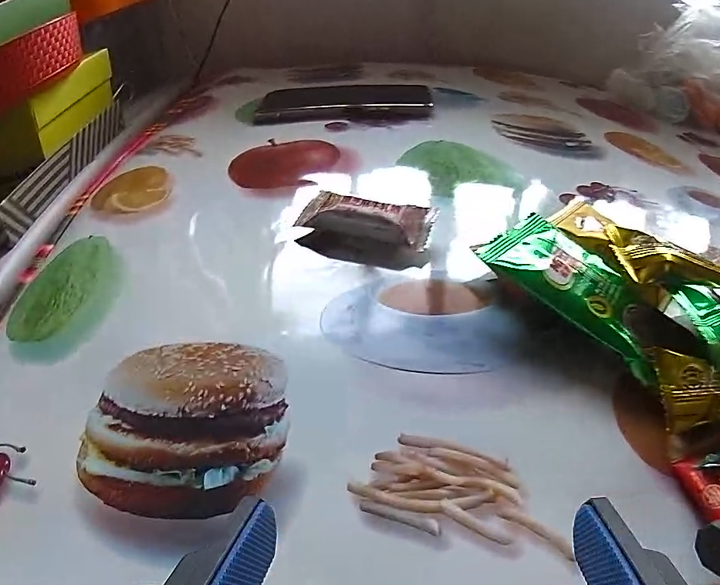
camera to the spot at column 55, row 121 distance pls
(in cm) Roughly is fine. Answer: About 35 cm
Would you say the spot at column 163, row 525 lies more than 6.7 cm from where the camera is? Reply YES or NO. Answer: YES
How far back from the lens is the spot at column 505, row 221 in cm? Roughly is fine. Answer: About 27 cm
